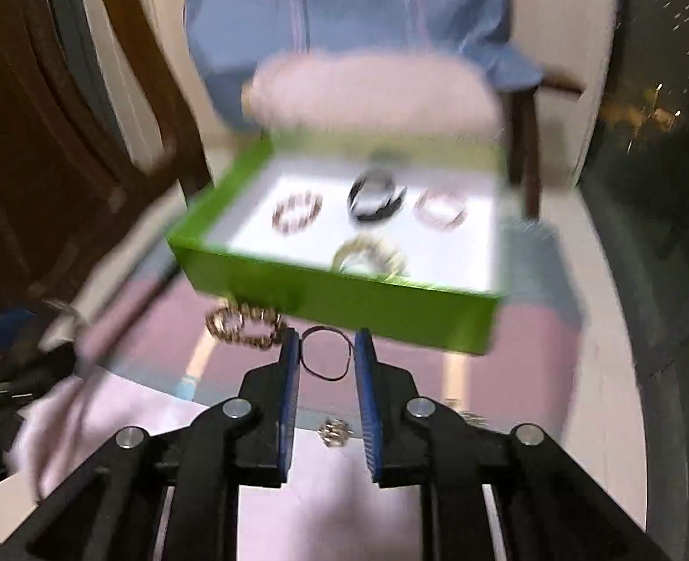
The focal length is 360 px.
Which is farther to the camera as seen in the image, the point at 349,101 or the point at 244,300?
the point at 349,101

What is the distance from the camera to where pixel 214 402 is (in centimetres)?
25.2

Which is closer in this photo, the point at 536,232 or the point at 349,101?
the point at 536,232

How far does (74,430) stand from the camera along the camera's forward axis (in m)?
0.223

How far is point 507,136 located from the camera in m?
1.004

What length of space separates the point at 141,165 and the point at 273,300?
0.200 meters

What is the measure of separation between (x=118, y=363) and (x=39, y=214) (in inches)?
5.87

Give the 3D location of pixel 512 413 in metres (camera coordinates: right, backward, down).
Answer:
(0.119, -0.222, 0.095)

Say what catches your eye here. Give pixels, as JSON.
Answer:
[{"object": "small dark ring", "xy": [327, 353]}]

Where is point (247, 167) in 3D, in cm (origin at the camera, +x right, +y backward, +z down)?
(-10.8, -37.7, -12.6)

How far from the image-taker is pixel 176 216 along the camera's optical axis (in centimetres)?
37.7

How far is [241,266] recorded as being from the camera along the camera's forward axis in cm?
26.5

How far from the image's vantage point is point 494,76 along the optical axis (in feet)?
2.208

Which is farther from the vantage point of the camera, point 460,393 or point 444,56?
point 444,56

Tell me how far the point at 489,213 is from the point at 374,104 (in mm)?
197

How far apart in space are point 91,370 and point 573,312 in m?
0.442

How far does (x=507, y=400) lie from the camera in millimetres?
229

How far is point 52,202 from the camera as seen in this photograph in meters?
0.224
